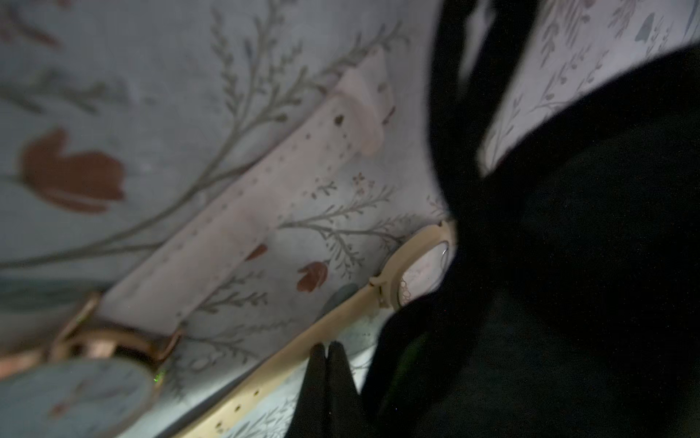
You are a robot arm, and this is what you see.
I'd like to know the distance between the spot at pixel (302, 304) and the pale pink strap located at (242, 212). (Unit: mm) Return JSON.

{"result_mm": 39}

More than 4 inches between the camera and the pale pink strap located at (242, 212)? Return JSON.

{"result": false}

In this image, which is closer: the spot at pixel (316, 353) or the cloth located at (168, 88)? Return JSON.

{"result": "cloth located at (168, 88)"}

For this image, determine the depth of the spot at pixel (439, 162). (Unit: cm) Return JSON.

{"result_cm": 8.5}

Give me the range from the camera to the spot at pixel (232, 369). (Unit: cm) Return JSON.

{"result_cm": 7.8}

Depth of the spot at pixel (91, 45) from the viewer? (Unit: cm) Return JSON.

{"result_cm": 3.4}

